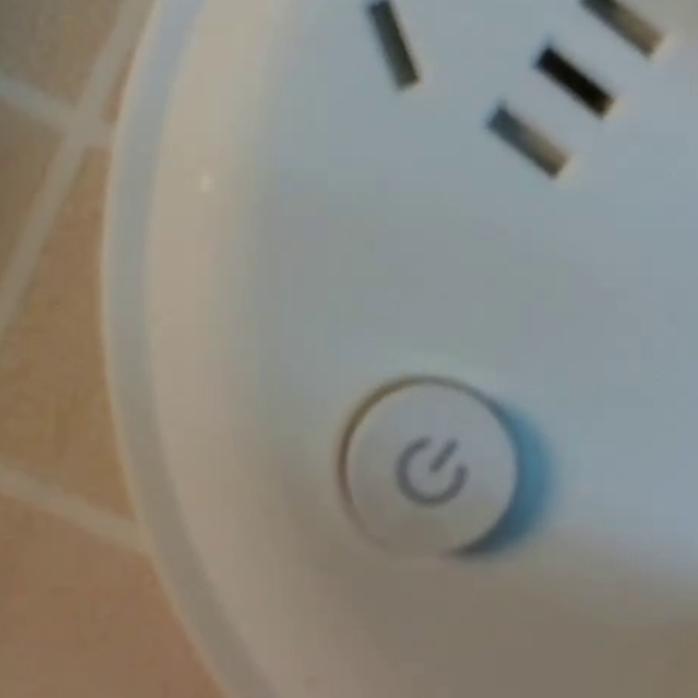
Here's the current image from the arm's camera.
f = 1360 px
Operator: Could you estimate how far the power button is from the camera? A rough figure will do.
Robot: 12 cm
